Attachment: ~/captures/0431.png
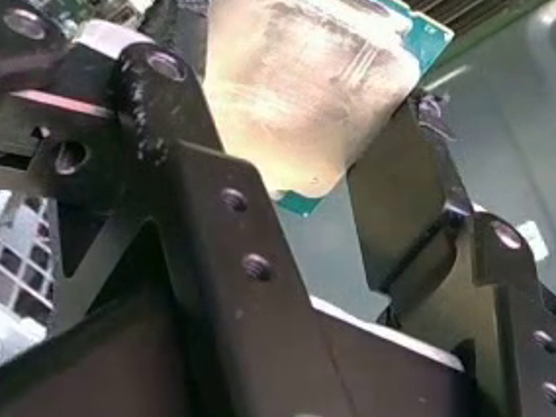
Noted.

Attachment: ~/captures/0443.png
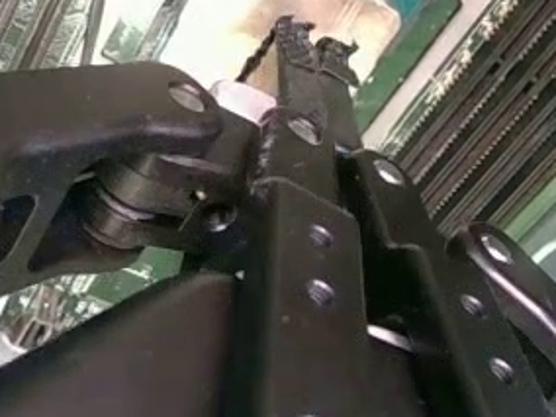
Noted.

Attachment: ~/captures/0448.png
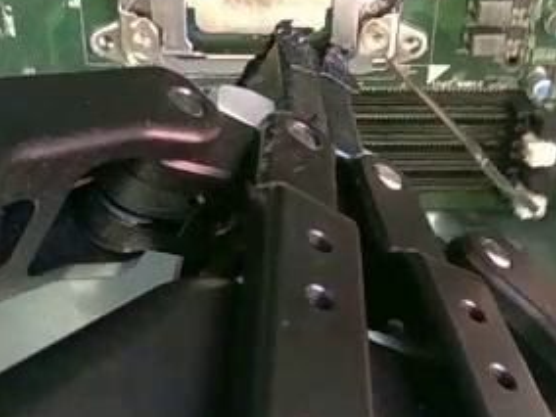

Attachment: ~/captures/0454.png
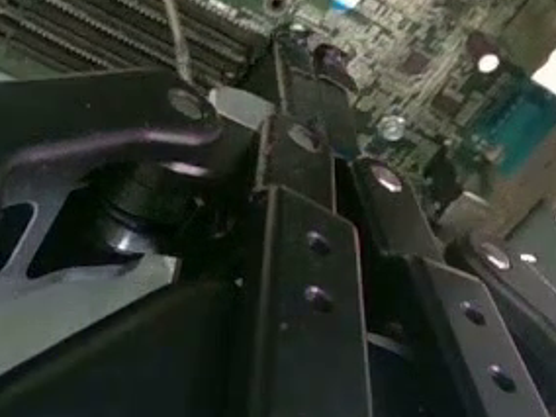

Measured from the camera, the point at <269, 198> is 98 millimeters away.
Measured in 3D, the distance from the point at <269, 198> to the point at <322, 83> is 55 millimeters.
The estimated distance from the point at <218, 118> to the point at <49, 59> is 119 millimeters.
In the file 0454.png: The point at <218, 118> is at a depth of 113 millimeters.
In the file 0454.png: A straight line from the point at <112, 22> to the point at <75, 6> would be 11 millimeters long.
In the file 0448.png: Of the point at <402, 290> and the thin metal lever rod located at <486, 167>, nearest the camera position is the point at <402, 290>.
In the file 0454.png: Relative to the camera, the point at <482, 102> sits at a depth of 227 millimeters.
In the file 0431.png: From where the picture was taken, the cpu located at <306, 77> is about 145 millimeters away.
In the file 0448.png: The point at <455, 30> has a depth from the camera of 234 millimeters.
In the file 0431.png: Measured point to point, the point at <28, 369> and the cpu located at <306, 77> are 92 millimeters apart.
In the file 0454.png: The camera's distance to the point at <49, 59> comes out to 214 millimeters.
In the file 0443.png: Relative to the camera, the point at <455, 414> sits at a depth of 82 millimeters.
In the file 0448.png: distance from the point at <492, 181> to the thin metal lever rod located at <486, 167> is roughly 15 millimeters
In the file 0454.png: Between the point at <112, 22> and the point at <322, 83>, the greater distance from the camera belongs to the point at <112, 22>.
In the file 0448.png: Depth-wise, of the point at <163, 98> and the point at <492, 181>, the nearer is the point at <163, 98>.
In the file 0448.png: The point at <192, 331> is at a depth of 80 millimeters.
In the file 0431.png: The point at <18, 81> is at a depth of 95 millimeters.
